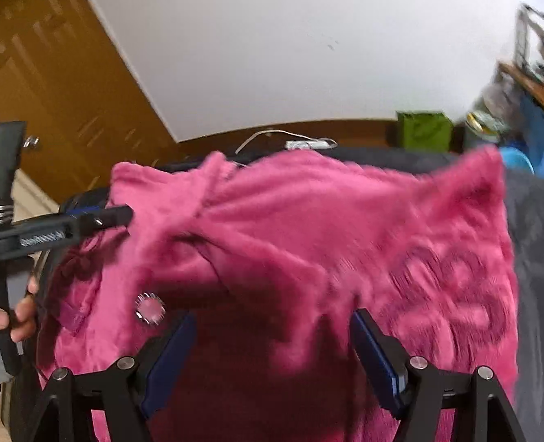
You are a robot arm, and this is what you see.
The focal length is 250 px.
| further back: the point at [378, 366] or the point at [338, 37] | the point at [338, 37] |
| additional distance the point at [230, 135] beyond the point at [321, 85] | 31.2 cm |
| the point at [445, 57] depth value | 81.3 cm |
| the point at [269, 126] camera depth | 137.3 cm |
